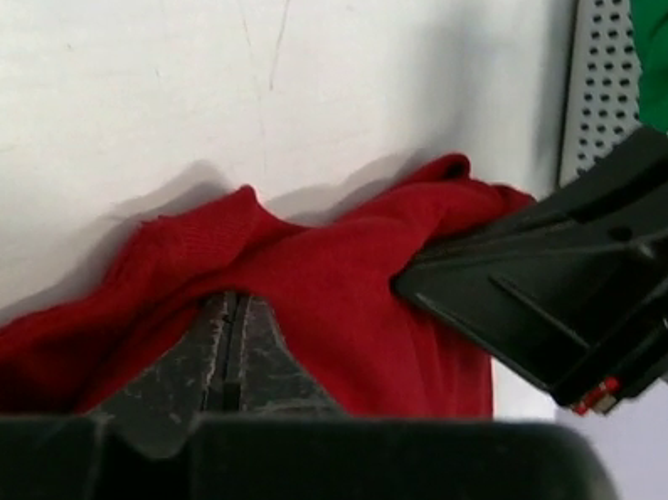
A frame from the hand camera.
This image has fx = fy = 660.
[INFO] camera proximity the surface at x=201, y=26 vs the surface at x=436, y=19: the surface at x=201, y=26
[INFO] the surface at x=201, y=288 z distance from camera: 14 cm
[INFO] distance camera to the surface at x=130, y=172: 13 cm
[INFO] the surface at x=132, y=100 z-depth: 12 cm
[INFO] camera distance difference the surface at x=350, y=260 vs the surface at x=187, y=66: 5 cm
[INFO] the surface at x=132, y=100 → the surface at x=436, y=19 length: 17 cm
